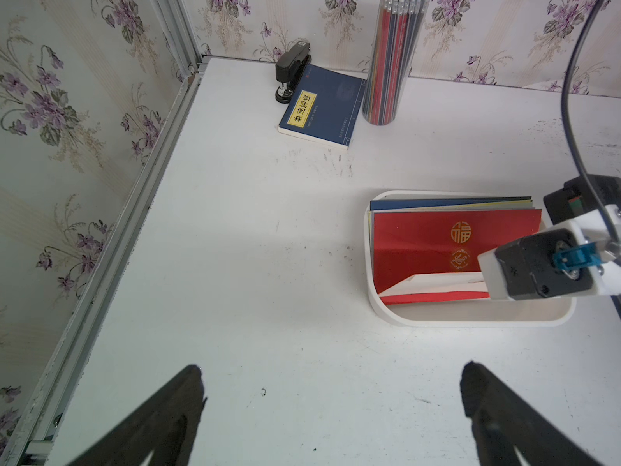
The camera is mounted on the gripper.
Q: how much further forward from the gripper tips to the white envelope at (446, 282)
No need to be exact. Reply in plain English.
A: About 17 cm along the axis.
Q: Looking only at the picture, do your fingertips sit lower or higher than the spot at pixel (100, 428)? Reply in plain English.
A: In the picture, the fingertips appear higher than the spot at pixel (100, 428).
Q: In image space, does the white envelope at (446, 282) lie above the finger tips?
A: Yes.
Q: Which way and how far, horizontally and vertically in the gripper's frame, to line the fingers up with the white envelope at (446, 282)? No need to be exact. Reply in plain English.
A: To center the white envelope at (446, 282) on the tool axis, the gripper moves 12 cm to the right and 9 cm down.
